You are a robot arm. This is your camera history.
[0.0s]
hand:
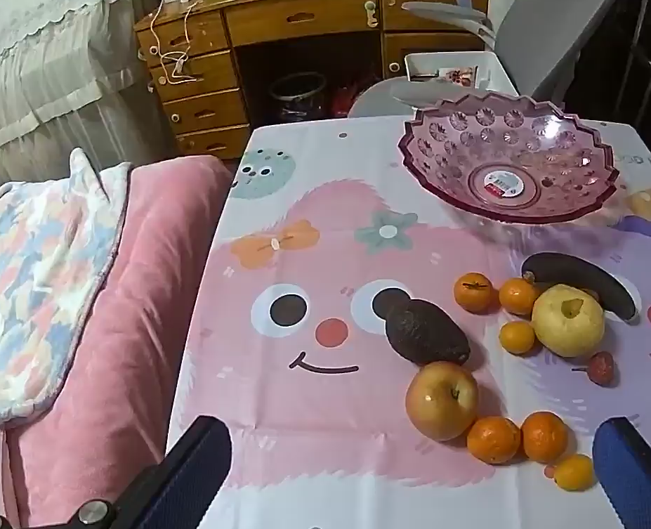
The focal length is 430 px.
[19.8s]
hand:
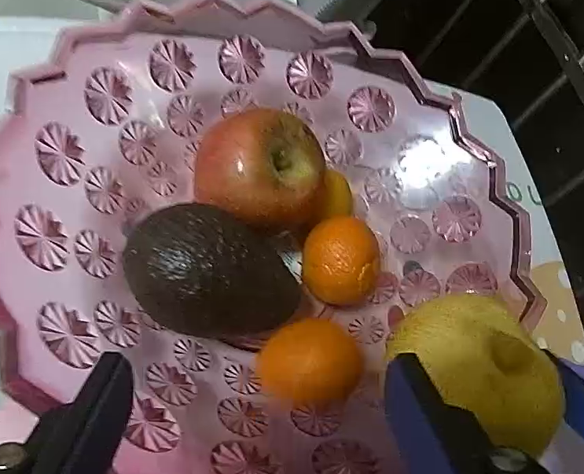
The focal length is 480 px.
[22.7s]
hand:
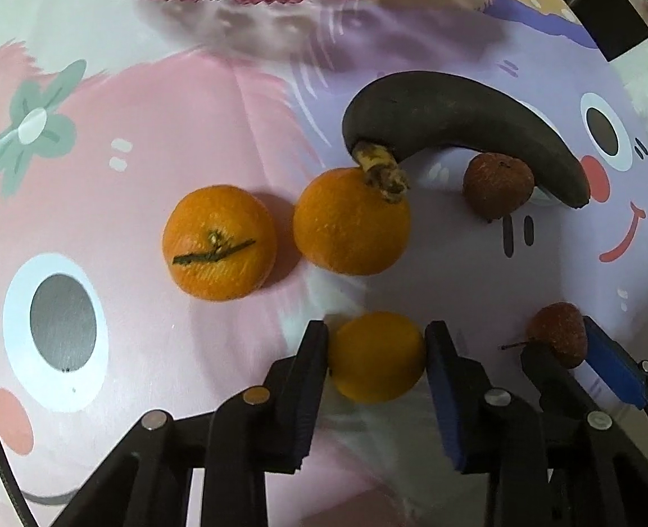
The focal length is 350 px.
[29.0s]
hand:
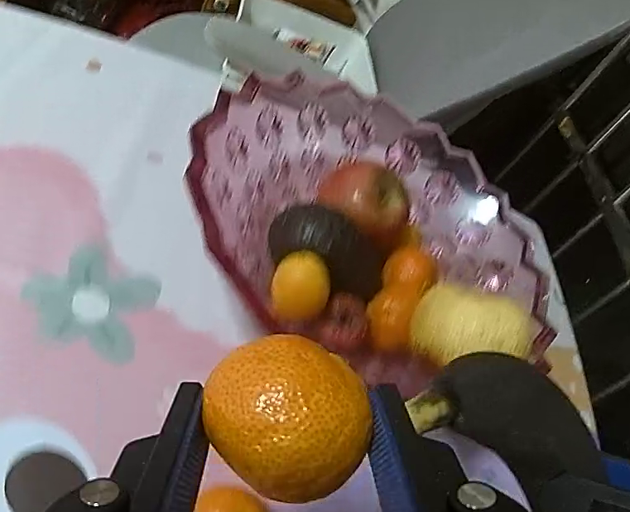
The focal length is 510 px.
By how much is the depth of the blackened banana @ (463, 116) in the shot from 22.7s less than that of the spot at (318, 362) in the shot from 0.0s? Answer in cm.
29.7
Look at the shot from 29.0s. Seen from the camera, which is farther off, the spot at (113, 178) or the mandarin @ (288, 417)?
spot at (113, 178)
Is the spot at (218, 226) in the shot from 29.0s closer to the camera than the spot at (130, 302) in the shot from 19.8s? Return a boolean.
false
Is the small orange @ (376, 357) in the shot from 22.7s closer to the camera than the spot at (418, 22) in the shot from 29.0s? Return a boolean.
true
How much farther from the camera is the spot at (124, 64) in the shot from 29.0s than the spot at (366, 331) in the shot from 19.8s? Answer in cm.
13.3
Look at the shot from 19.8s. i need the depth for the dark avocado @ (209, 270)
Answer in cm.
18.7
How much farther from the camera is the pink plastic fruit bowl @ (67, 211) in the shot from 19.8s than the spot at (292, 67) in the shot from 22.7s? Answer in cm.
4.8
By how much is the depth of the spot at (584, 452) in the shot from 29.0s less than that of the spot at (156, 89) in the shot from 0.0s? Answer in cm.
126.2
